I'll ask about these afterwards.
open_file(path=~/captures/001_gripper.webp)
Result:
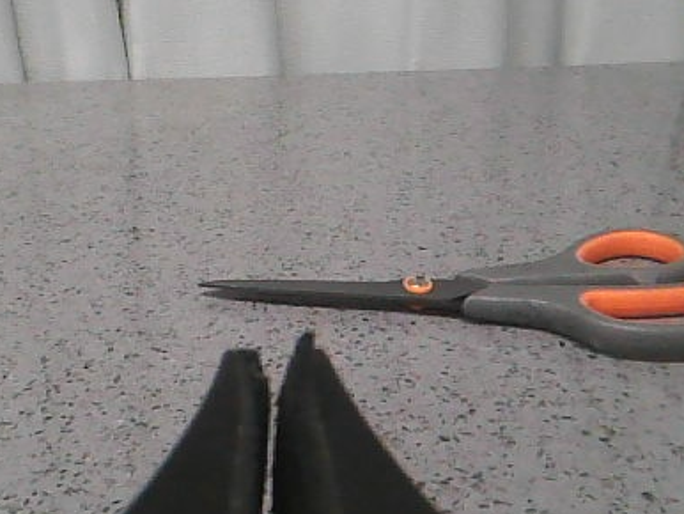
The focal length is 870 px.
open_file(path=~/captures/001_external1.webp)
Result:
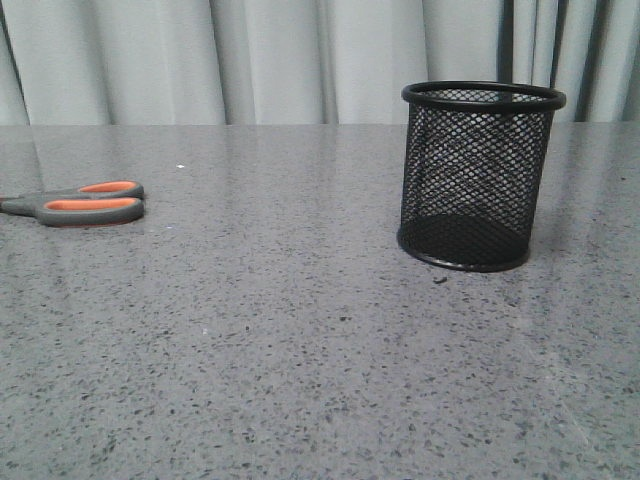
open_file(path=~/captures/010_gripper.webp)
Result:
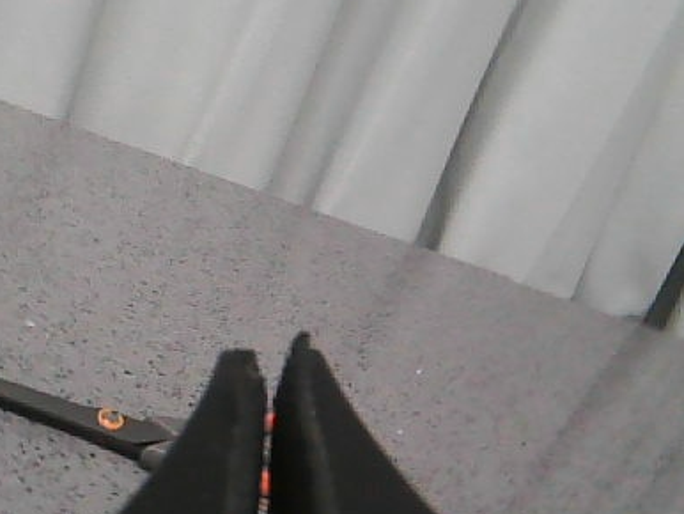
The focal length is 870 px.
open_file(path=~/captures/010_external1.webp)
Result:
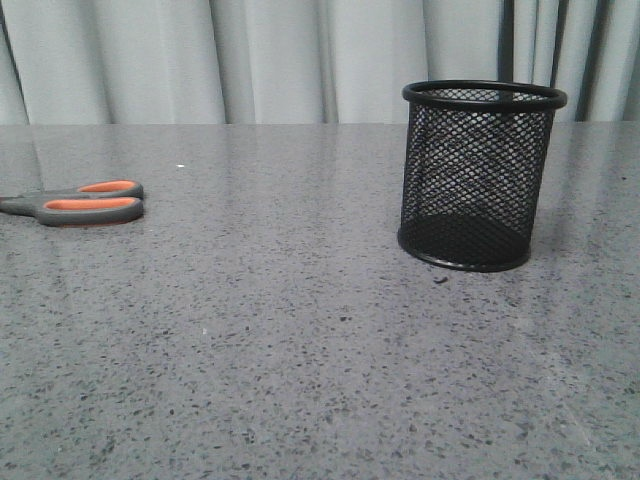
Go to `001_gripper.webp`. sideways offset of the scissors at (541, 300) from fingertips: right: 9.5 centimeters
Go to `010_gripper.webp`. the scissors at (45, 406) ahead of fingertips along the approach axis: 18.8 centimeters
